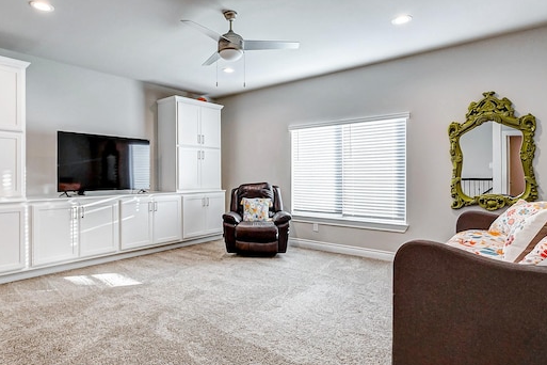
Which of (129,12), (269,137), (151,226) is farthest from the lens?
(269,137)

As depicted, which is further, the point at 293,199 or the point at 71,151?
the point at 293,199

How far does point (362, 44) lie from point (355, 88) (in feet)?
3.20

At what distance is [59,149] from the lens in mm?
4060

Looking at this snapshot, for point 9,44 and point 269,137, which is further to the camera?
point 269,137

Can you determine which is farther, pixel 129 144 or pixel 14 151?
pixel 129 144

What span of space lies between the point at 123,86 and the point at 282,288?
154 inches

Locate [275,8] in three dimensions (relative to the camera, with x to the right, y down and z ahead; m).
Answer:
(0.01, -1.57, 3.03)

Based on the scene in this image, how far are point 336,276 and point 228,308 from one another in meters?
1.46

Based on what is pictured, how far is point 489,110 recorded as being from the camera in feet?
12.8

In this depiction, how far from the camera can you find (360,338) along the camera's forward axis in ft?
7.85

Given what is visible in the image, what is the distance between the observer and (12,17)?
3.03 m

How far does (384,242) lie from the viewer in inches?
184

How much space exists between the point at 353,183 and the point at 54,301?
3918mm

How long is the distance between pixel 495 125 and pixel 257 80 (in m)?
3.23

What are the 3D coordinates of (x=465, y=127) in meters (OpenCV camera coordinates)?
(2.21, -0.64, 4.05)

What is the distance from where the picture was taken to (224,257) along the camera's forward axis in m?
4.63

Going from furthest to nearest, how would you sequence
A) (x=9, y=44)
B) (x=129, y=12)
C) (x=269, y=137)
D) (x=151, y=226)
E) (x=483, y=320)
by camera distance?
(x=269, y=137)
(x=151, y=226)
(x=9, y=44)
(x=129, y=12)
(x=483, y=320)

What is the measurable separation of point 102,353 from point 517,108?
449 cm

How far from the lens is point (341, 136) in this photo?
510 centimetres

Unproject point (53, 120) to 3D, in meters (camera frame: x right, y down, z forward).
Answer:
(-2.91, -0.83, 4.25)

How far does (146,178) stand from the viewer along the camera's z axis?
5.09 meters

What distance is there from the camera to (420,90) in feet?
14.4
